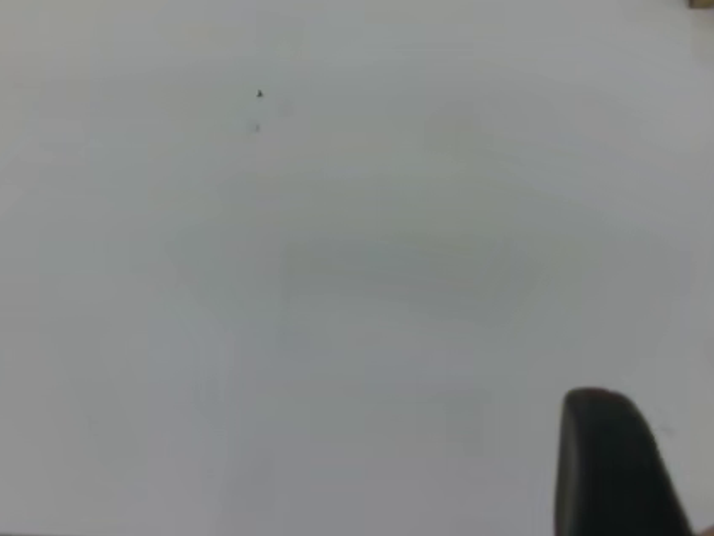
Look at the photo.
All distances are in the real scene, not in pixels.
How distant is point [412, 508] from point [99, 99]? A rough figure will do. Answer in a sentence.
That's roughly 10 inches.
How distant is point [458, 306] from point [270, 299]? A rough figure will do. Answer in a sentence.
That's roughly 4 inches.
How distant is point [89, 75] from point [418, 216]? A rough figure will do. Answer in a sentence.
That's roughly 8 inches.
please estimate depth for point [99, 99]
A rough figure will do. Answer in a sentence.
I'd say 21 inches.
How far does point [458, 306] lie from the point of view of this shot? A rough figure will do. Answer in a sentence.
The depth is 19 inches.
From this vantage point, how far off is point [89, 75]? A rough figure will do. Answer in a sentence.
It's roughly 22 inches from the lens.
